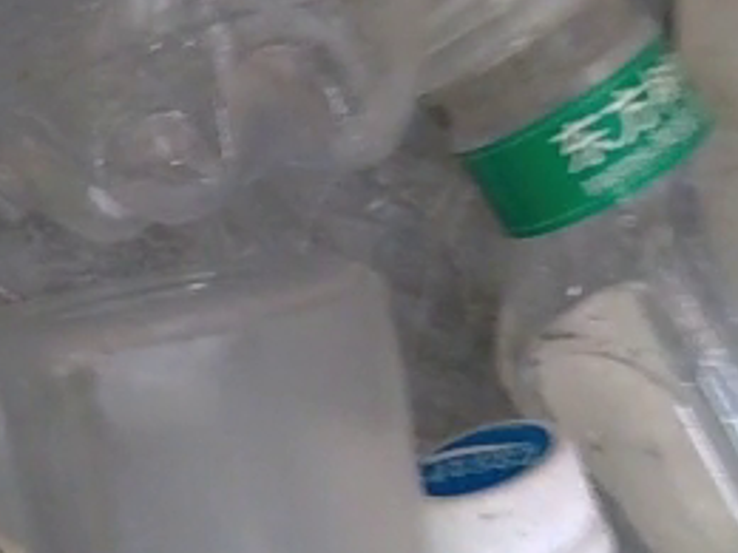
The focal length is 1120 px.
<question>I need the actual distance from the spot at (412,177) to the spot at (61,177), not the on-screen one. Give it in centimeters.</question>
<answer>approx. 8.7 cm</answer>
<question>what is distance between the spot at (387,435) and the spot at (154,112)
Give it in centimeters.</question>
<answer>approx. 5.4 cm</answer>
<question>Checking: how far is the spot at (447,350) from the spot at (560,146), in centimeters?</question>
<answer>approx. 5.1 cm</answer>
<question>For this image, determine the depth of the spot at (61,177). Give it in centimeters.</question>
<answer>approx. 14.6 cm</answer>
